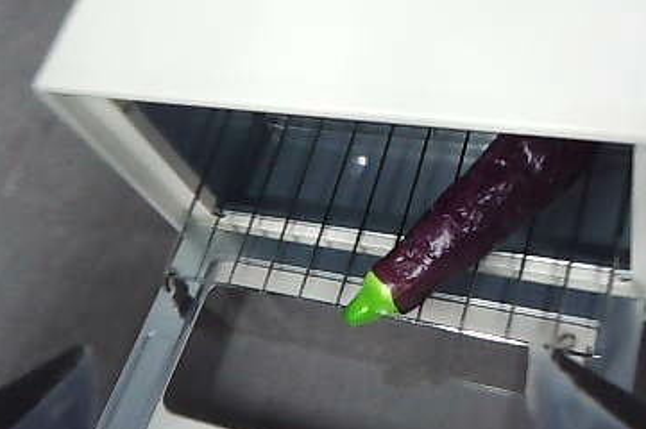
The forward distance from the fingertips along the gripper's axis to the eggplant near (x=471, y=222) is 251 millimetres.
The horizontal offset in the image from the tool tip to the eggplant near (x=471, y=222) is 75 millimetres to the right.
